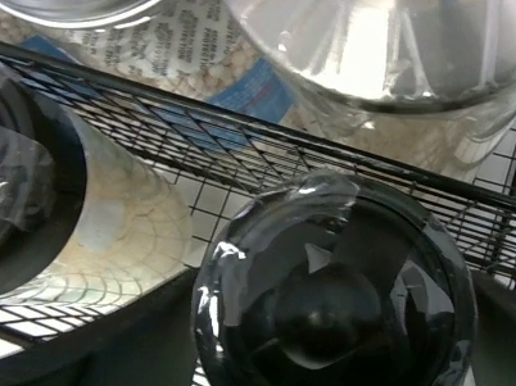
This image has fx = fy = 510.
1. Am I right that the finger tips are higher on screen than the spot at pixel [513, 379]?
yes
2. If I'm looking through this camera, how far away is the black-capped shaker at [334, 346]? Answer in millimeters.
104 millimeters
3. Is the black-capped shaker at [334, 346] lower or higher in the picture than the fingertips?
lower
